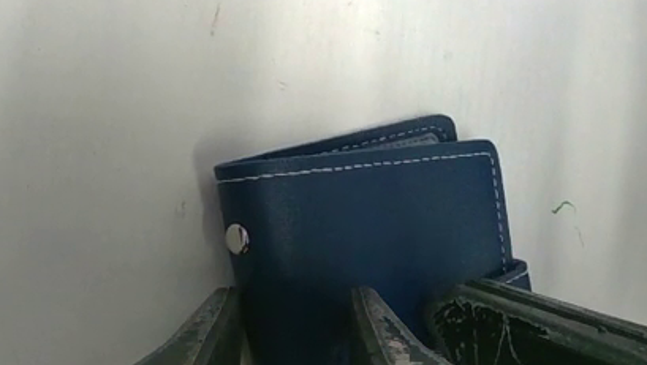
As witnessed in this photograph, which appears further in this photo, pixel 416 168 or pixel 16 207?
pixel 416 168

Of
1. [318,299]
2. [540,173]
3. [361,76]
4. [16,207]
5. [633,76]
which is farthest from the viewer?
[633,76]

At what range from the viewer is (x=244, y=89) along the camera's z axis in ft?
0.52

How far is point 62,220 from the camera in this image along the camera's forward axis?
133mm

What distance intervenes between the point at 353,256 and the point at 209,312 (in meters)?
0.04

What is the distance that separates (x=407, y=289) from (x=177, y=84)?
0.07 m

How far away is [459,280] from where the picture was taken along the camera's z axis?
0.17m

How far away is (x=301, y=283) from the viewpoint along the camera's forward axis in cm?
14.8

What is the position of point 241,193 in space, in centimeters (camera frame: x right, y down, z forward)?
(-1.7, 0.2, 14.4)

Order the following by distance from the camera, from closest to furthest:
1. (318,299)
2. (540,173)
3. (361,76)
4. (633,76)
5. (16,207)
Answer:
(16,207), (318,299), (361,76), (540,173), (633,76)

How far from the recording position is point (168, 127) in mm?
147

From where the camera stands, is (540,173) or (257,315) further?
(540,173)

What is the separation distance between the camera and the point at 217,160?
15.2cm

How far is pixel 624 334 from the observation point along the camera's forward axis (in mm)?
138

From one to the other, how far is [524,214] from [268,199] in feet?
0.30

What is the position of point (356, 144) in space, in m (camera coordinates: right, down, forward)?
(0.008, -0.009, 0.169)

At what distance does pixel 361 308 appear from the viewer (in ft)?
0.42

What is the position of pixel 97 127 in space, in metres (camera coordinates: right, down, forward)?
(-0.046, -0.011, 0.139)

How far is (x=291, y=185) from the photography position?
14.7 cm

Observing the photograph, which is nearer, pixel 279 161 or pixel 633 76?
pixel 279 161

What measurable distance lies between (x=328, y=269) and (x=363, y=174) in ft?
0.08

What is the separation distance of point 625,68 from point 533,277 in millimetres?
83

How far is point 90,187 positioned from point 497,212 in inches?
4.05
